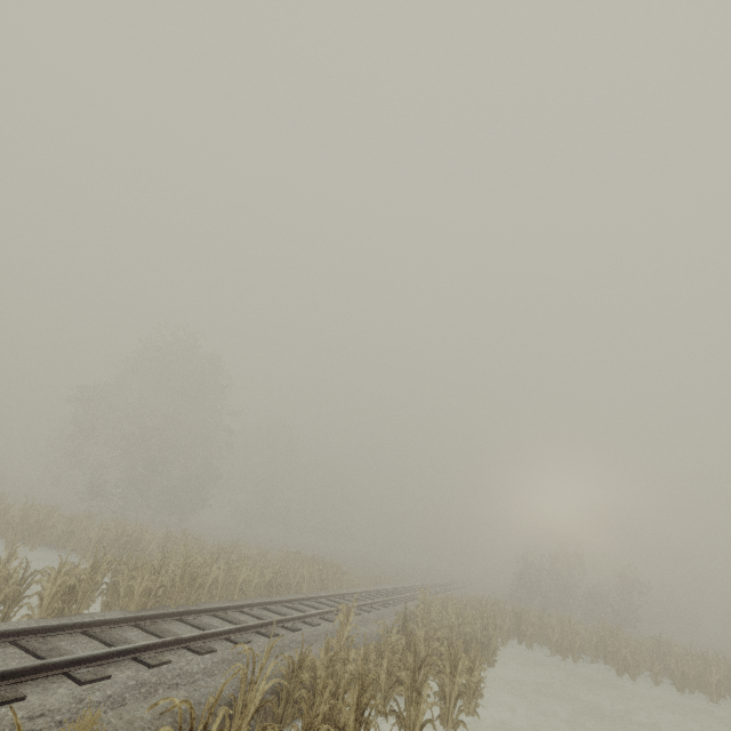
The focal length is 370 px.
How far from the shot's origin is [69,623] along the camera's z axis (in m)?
7.01

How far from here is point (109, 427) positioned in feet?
114

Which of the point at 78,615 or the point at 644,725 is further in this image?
the point at 644,725

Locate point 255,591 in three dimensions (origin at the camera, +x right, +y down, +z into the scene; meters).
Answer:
(-4.69, 9.60, 15.56)

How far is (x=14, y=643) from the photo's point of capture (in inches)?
245

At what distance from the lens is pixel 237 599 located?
13.5 meters

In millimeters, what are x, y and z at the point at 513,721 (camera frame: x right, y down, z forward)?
(4240, 10198, 10477)

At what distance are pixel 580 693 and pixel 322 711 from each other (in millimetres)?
13679

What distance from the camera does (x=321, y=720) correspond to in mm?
6824

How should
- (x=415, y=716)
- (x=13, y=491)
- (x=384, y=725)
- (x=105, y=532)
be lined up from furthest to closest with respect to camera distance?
(x=13, y=491), (x=105, y=532), (x=384, y=725), (x=415, y=716)

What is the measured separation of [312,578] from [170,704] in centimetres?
1367

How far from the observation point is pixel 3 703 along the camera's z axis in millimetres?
4633

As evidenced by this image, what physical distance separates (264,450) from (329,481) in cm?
1527

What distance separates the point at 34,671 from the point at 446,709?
8200mm

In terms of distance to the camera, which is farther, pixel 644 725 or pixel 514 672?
pixel 514 672

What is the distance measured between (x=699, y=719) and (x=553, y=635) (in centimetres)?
559

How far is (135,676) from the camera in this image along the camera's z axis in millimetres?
6059

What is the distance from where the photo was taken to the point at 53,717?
15.6ft

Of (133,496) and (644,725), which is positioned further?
(133,496)

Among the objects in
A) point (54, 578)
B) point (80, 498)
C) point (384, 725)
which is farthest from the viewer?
point (80, 498)
